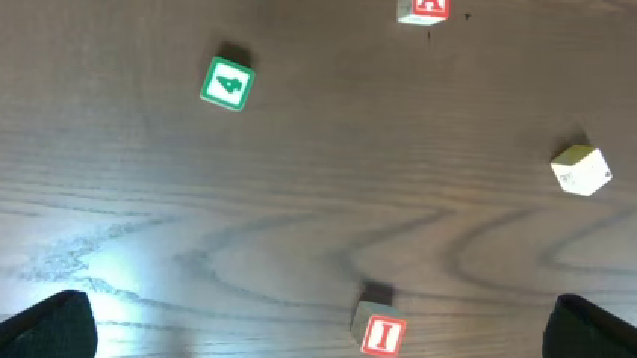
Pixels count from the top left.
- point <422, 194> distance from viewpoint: 16.1 in
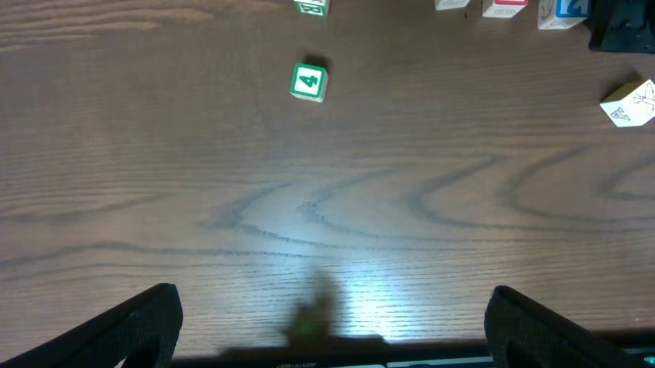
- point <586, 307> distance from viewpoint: 13.9 in
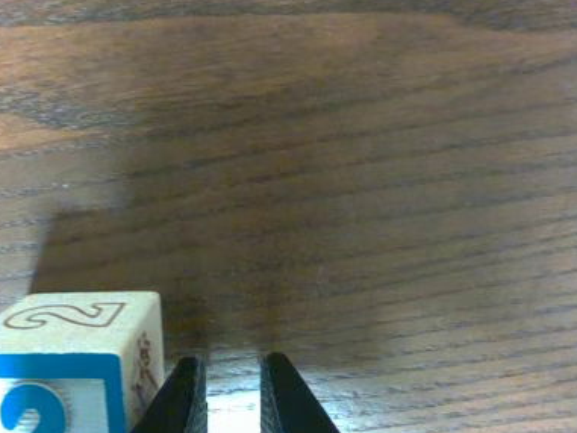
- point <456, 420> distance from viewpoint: 4.3 in
